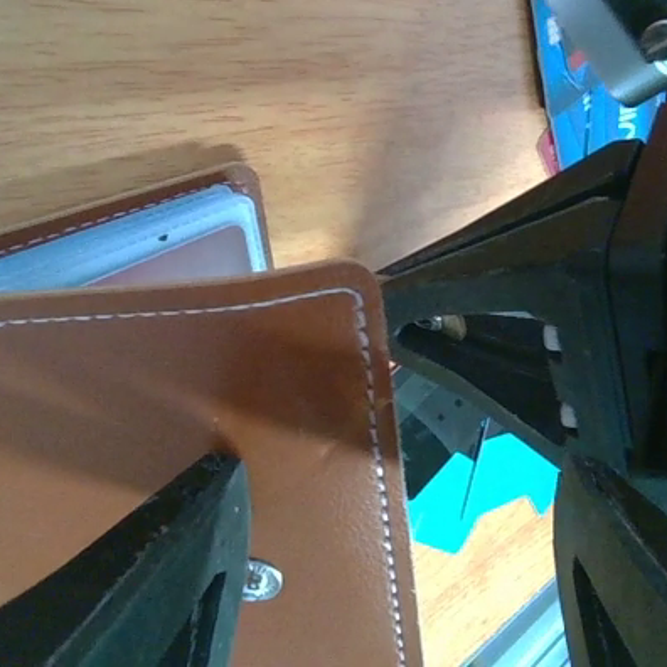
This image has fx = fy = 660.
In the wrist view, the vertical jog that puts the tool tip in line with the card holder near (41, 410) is one centimetre up.
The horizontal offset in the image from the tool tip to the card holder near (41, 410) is five centimetres to the left.
